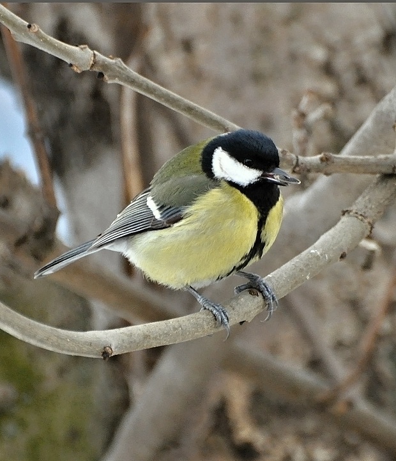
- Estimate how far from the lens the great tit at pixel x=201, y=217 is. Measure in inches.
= 15.3
